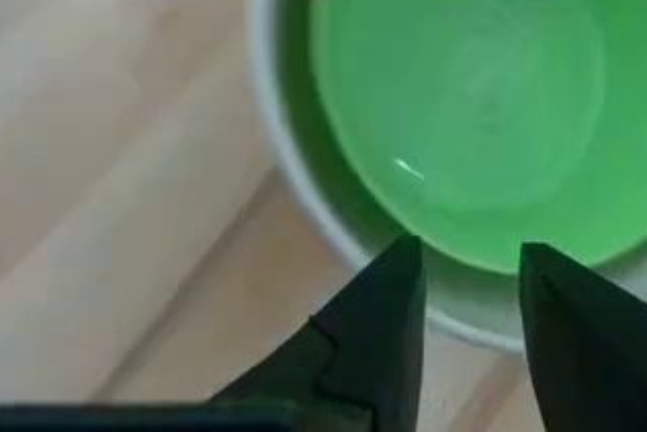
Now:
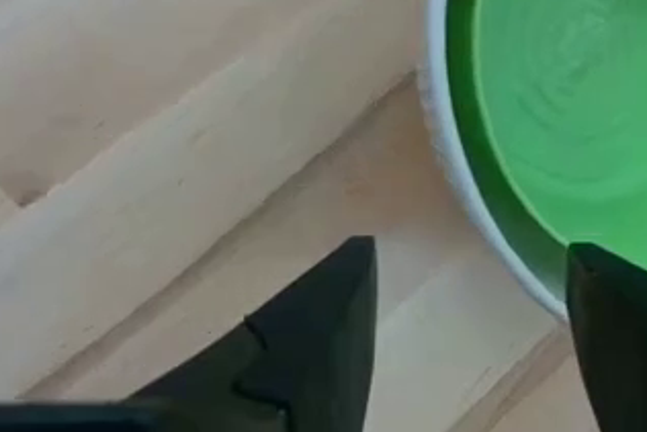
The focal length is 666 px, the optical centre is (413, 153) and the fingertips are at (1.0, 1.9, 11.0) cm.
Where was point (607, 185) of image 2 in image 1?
[525, 194]
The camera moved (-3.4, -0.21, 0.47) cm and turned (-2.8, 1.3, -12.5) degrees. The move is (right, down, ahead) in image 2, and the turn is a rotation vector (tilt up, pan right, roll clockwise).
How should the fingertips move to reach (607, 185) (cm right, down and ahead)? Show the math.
Same point in image 1: (525, 194)
Lens distortion: small
Without the rotation = (525, 194) rotated by (2.8, -1.3, 12.5) degrees = (501, 183)
Disparity in x = 501 - 607 = -106 px
Pixels from centre = 501 - 413 = 88 px
Depth = (focal length * move right - pixels from centre * move ahead) / disparity = (666 * (-3.4) - 88 * 0.47) / (-106) = (-2264.4 - 41.36) / (-106) = -2305.76 / (-106) = 21.8 cm
Right of the camera = (x - centre x) * depth / focal length = (607 - 413) * 21.8 / 666 = 6.4 cm
Down from the camera = (y - centre y) * depth / focal length = (185 - 153) * 21.8 / 666 = 1.0 cm
Offset = (right, down, depth) - fingertips = (6.4, 1.0, 21.8) - (1.0, 1.9, 11.0) = (5.4, -0.9, 10.8) cm
If I closed now, would that point be between the fingertips? no
